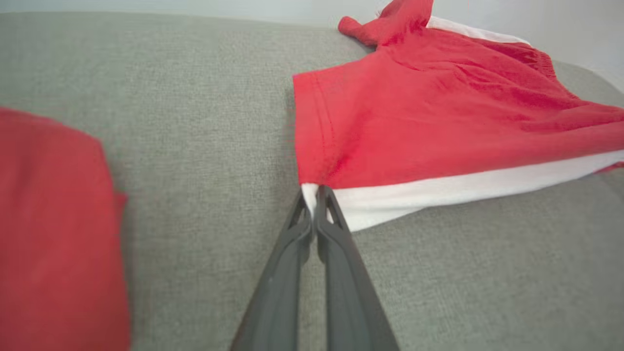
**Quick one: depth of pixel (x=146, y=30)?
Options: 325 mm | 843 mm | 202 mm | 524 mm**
202 mm

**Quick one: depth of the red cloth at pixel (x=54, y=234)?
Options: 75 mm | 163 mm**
75 mm

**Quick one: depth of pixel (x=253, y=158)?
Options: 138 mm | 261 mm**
138 mm

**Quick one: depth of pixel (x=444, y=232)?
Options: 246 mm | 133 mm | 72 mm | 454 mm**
133 mm

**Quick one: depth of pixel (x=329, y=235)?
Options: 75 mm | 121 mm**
75 mm

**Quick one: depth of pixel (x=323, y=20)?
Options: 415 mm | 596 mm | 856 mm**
415 mm

